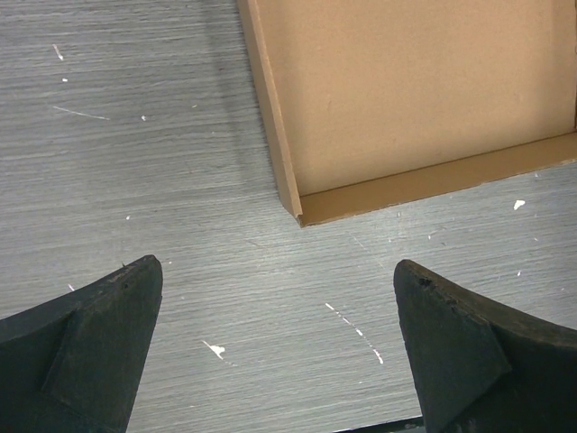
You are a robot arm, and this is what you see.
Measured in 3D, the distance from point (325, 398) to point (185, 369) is 5 in.
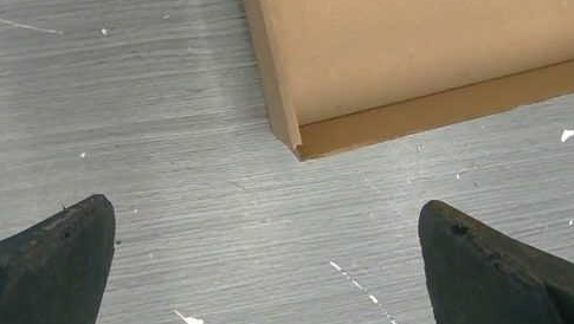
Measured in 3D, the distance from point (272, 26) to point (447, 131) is 6 in.
